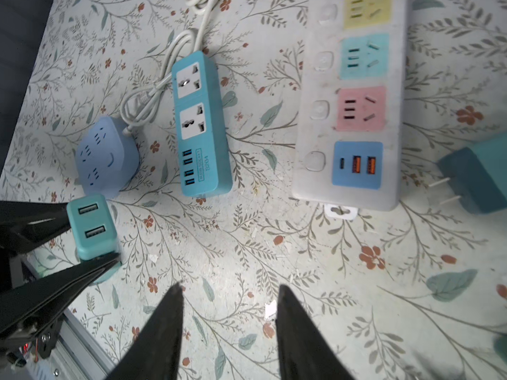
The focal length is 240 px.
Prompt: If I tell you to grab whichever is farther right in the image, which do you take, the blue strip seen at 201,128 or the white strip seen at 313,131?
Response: The white strip

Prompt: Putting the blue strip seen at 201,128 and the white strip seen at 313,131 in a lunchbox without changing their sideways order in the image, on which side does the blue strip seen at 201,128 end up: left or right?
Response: Left

